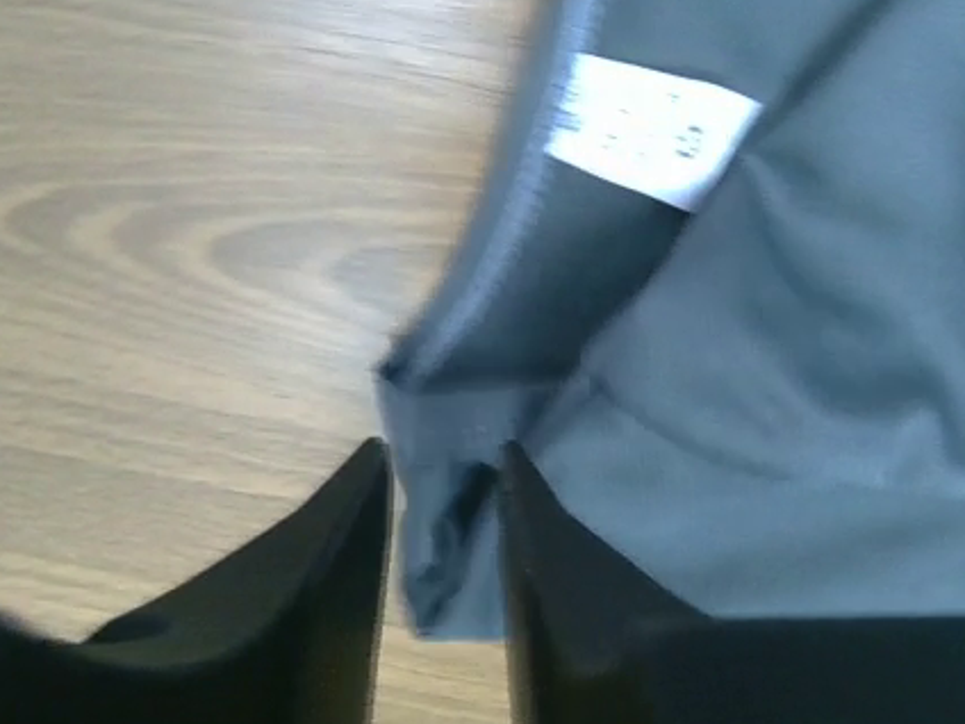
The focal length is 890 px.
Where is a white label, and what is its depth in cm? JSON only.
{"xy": [649, 130], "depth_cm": 17.1}
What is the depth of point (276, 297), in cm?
19.3
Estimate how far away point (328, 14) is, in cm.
17.1
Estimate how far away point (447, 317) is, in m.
0.19
